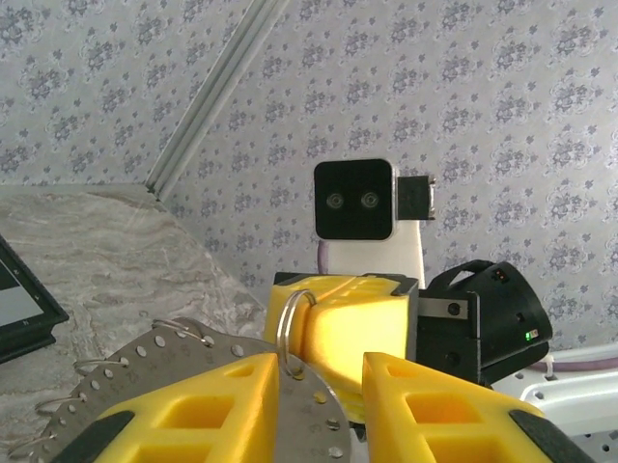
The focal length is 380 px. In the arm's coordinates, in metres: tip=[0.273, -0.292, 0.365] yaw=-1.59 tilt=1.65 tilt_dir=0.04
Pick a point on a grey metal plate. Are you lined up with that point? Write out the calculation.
Grey metal plate: pixel (303, 439)
Going straight down, the gripper lands: below the image
Error right in the image ≈ 0.012 m
Error up in the image ≈ 0.004 m
Image right, in the arm's axes = (cos(yaw), sin(yaw)) = (cos(-1.59), sin(-1.59)) = (-0.019, -1.000)
Image up, in the arm's axes = (-sin(yaw), cos(yaw)) = (1.000, -0.019)
Move = error right × image right + error up × image up = 0.012 × (-0.019, -1.000) + 0.004 × (1.000, -0.019) = (0.004, -0.012) m
New position = tip + move = (0.273, -0.292) + (0.004, -0.012) = (0.277, -0.304) m
Length of the move = √(0.004² + (-0.012)²) = 0.013 m
Lined up (within 0.02 m)? 0.013 < 0.02, so yes
